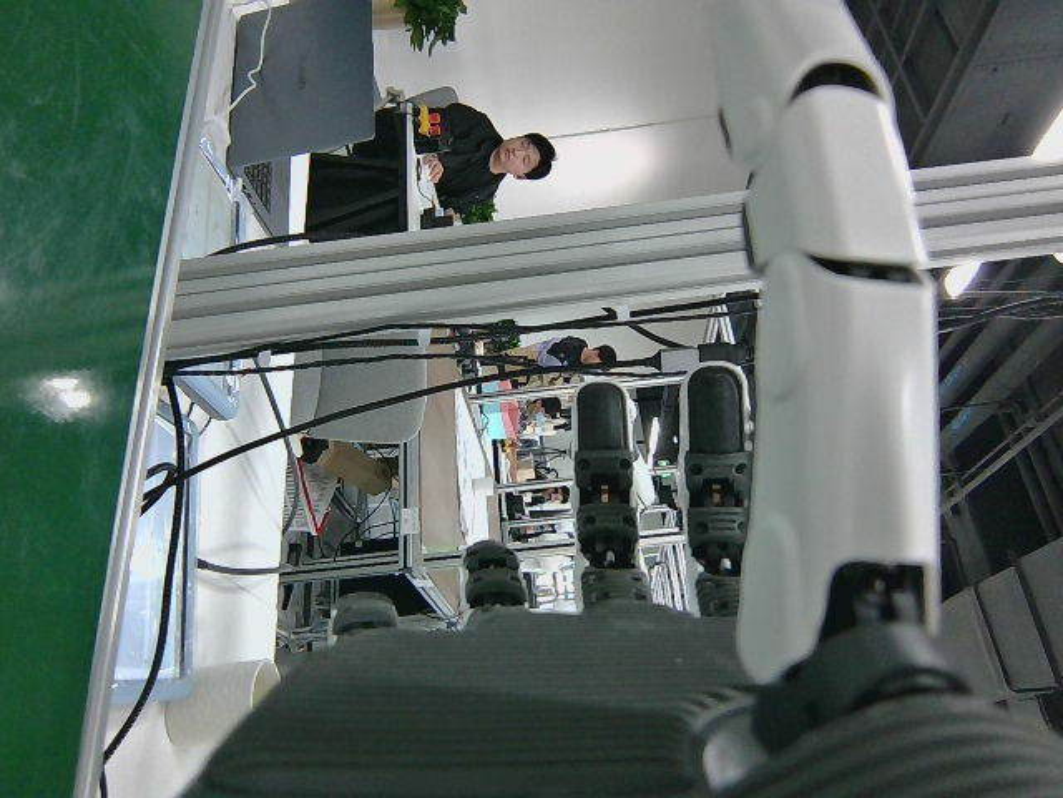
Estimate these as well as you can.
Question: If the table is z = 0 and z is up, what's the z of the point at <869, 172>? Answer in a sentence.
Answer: The point at <869, 172> is 18.8 centimetres above the table.

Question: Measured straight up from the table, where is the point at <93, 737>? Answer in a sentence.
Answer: Measured up from the table, the point at <93, 737> is at 0.0 centimetres.

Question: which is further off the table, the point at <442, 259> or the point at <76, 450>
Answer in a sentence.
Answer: The one that's higher is the point at <442, 259>.

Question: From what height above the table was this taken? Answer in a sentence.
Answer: The lens's height over the table is 14.7 centimetres.

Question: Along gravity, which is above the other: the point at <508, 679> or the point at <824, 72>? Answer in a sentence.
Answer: The one that's higher is the point at <824, 72>.

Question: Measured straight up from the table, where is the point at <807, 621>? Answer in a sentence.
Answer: Relative to the table, the height of the point at <807, 621> is 17.4 centimetres.

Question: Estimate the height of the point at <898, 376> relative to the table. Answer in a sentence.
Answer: The point at <898, 376> is 18.7 centimetres above the table.

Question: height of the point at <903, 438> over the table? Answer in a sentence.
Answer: Measured up from the table, the point at <903, 438> is at 18.6 centimetres.

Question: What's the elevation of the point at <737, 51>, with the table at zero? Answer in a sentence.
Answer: Relative to the table, the height of the point at <737, 51> is 18.0 centimetres.

